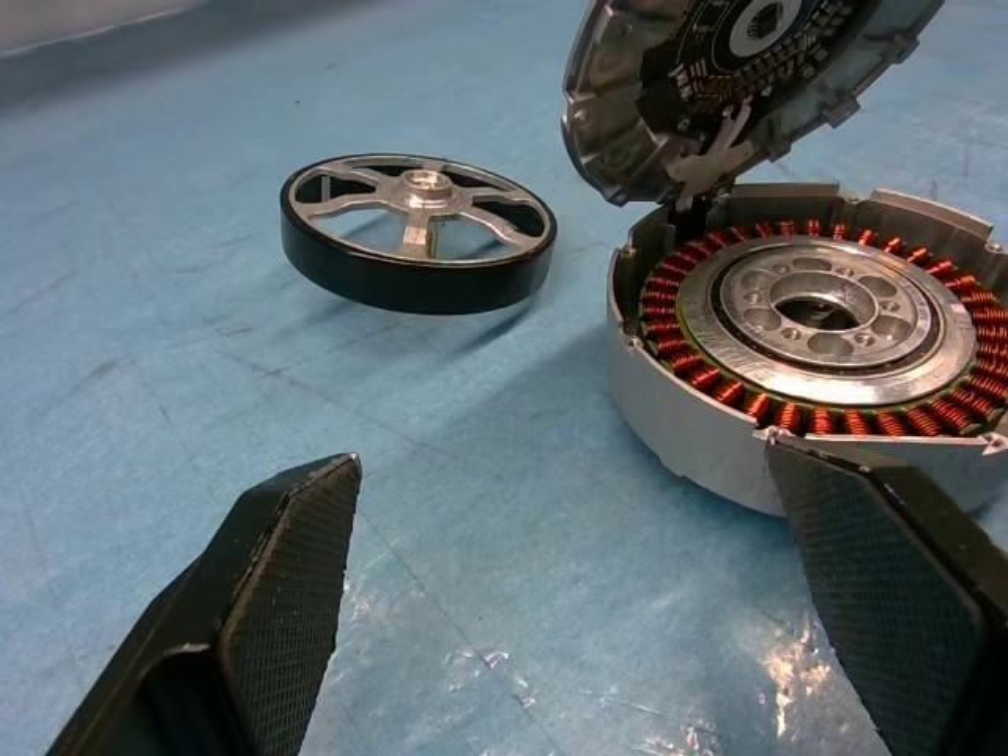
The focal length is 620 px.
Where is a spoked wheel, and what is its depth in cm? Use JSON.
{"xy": [429, 192], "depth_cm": 18.1}
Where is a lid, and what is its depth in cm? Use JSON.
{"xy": [690, 93], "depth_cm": 13.1}
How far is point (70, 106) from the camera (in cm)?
31.2
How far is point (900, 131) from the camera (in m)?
0.249
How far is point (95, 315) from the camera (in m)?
0.194
